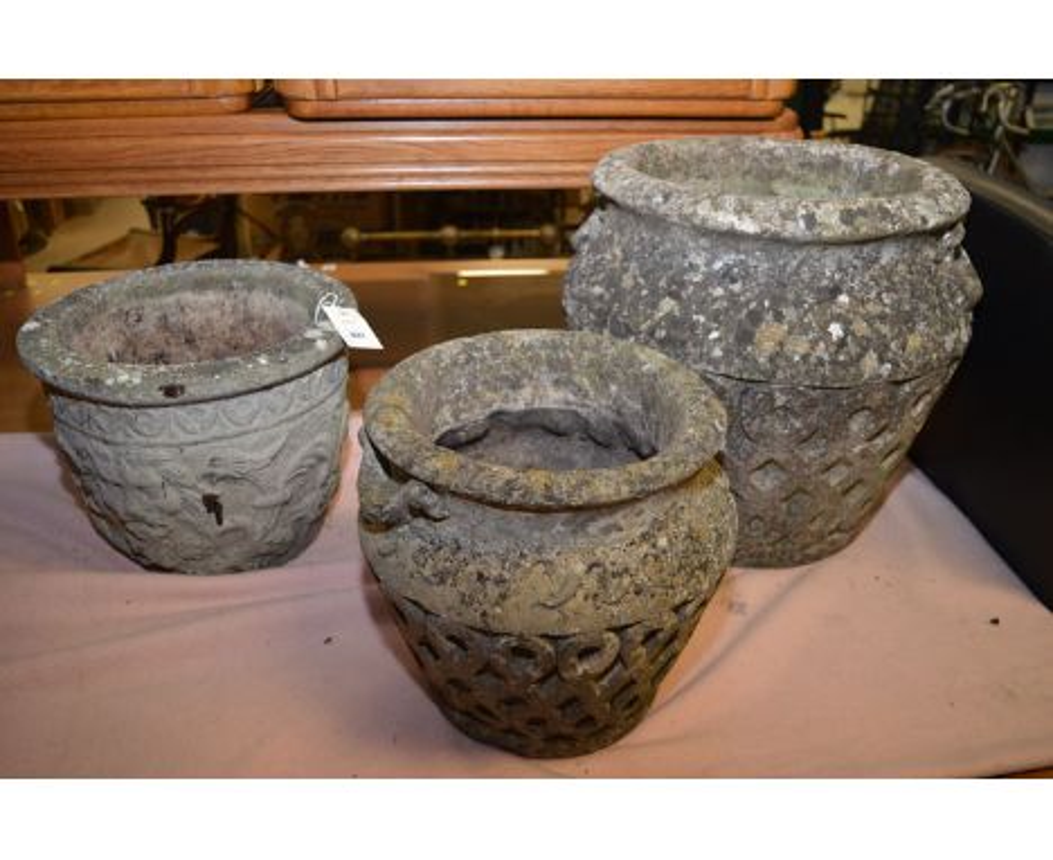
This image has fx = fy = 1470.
i wonder if the large stone planter at pixel (786, 309) is wider than 0.2m
a) No b) Yes

b

i wonder if the medium stone planter at pixel (543, 530) is wider than 0.77m
a) No b) Yes

a

Report the point-to-point distance between the medium stone planter at pixel (543, 530) and the large stone planter at pixel (786, 309).
a) 0.36m b) 0.62m

a

